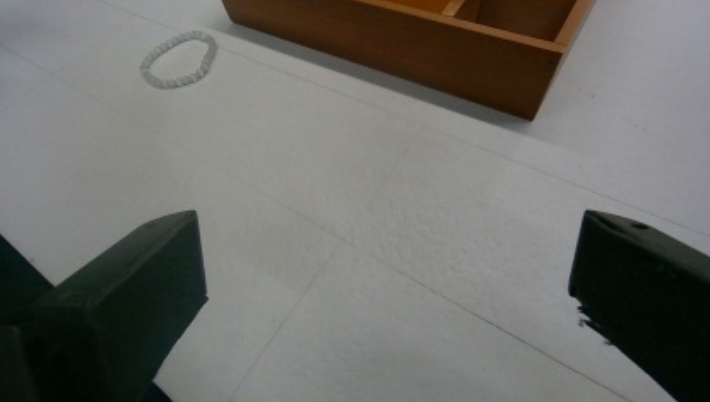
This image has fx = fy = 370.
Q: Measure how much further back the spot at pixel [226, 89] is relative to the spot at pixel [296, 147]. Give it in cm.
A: 3.6 centimeters.
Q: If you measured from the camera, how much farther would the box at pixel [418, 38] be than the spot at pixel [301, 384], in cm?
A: 5.7 centimeters.
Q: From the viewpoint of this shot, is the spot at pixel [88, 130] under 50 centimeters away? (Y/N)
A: Y.
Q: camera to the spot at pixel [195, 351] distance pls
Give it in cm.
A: 18.4 centimeters.
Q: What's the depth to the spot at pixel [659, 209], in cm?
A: 19.6 centimeters.
